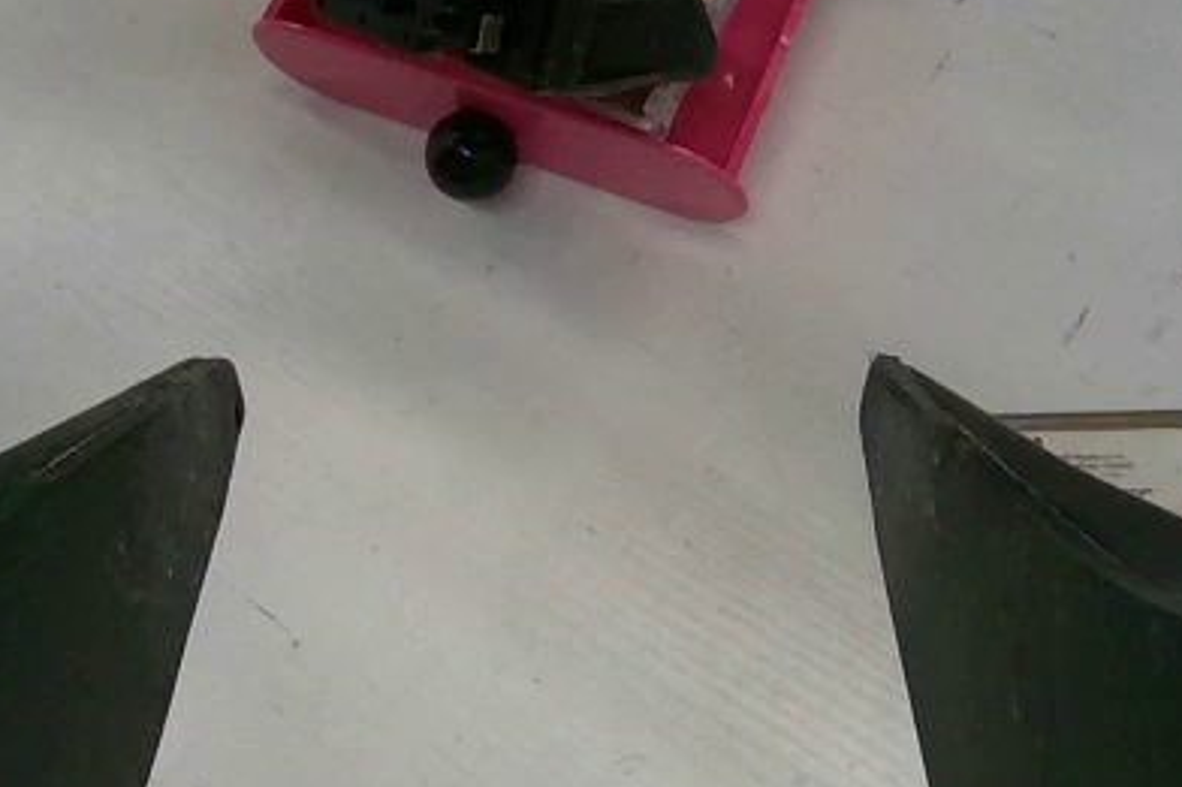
Please check if the black knob seen at 471,149's width goes beyond 41 mm. Yes or no?
no
What's the distance from my viewpoint to the black knob seen at 471,149 (millimeters)?
about 375 mm
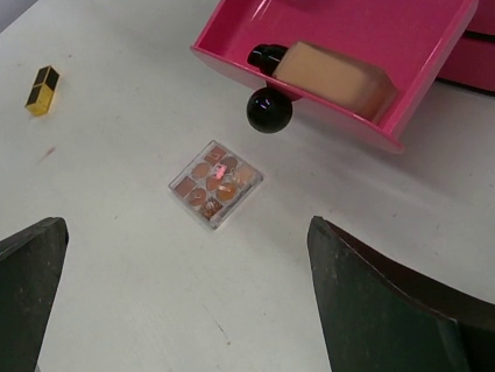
Please check if the palette seen at 218,180's width goes beyond 30 mm. Yes or no?
yes
What's the distance from my viewpoint to the palette seen at 218,180 (millimeters)?
about 431 mm
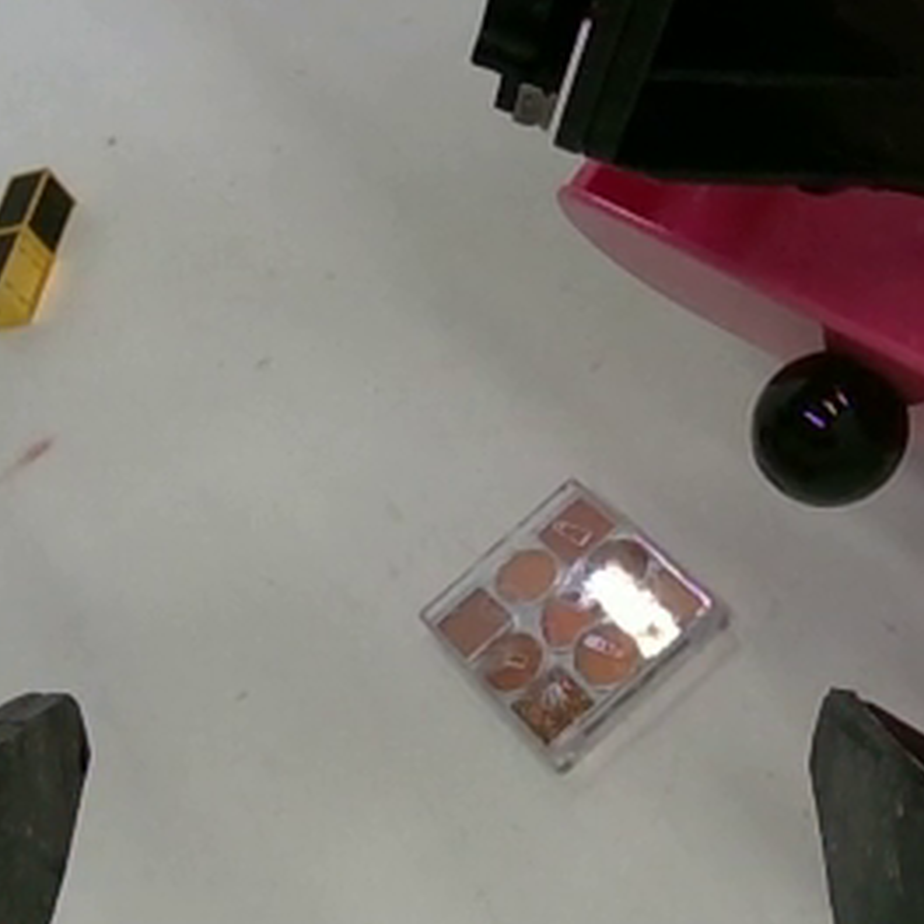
Please check if the round black knob seen at 827,414's width goes beyond 10 mm. Yes or no?
yes
What's the distance from my viewpoint to the round black knob seen at 827,414 (millimeters)?
about 264 mm
